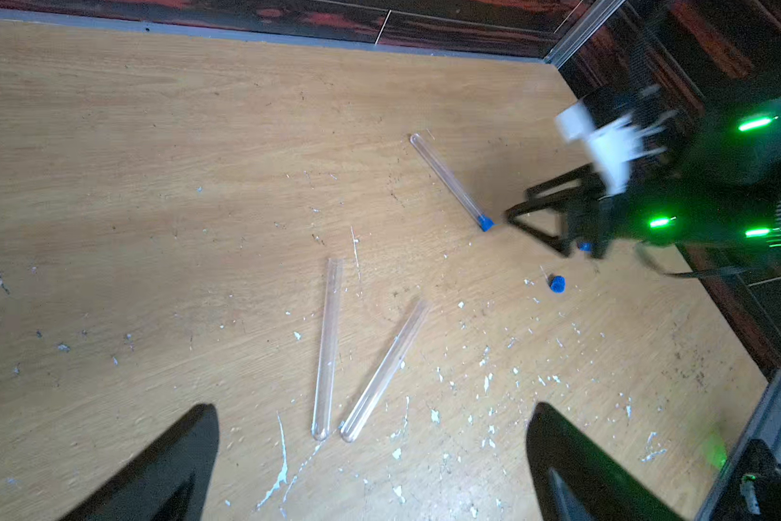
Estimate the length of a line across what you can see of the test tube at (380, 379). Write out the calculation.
Real span ≈ 14.8 cm
Opposite edges: (344, 440), (427, 302)
Span in pixels = √((427 - 344)² + (440 - 302)²) = 161 px
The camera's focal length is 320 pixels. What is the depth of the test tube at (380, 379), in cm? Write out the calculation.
Distance from the camera = focal length × real span / span in pixels = 320 × 14.8 / 161 = 29.4 cm
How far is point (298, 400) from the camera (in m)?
0.269
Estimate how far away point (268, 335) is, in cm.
28.0
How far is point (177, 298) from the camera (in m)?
0.264
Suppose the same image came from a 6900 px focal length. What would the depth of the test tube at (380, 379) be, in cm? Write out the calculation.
Distance from the camera = focal length × real span / span in pixels = 6900 × 14.8 / 161 = 634.3 cm
